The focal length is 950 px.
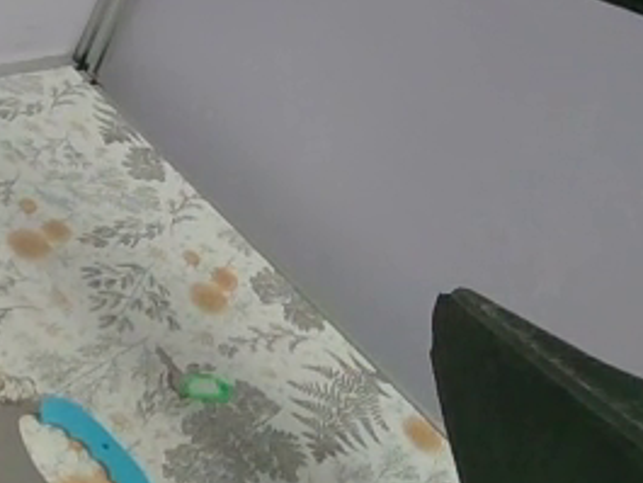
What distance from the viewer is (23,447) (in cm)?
68.8

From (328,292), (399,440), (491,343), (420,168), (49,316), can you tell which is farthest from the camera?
(328,292)

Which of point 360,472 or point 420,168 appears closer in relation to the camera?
point 360,472

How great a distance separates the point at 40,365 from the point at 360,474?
0.297 metres

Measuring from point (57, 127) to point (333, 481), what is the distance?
1.552 ft

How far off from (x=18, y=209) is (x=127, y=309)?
0.146 m

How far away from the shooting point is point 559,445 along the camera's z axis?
0.110 m

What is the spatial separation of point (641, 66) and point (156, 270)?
47.1 centimetres

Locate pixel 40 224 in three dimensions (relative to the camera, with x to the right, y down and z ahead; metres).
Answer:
(-0.268, -0.016, 0.874)

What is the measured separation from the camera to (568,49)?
0.876m

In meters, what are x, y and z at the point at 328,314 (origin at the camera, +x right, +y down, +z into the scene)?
(0.005, 0.079, 1.066)

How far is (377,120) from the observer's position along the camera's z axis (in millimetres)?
987

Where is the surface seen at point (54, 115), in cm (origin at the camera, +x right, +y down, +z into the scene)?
(-29.6, -14.0, 101.4)

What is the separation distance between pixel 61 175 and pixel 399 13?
0.376 metres

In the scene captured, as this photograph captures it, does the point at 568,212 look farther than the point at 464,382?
Yes

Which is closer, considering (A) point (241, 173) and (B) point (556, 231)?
(B) point (556, 231)

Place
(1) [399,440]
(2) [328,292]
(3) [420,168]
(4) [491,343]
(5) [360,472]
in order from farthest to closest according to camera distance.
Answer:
(2) [328,292] > (3) [420,168] > (1) [399,440] > (5) [360,472] > (4) [491,343]

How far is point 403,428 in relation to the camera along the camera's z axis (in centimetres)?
92.7

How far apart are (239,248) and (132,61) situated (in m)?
0.301

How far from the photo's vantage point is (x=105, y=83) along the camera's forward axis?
117.2cm

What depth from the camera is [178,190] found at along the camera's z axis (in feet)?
3.372

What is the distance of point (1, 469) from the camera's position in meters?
0.665

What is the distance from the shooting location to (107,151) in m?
1.012
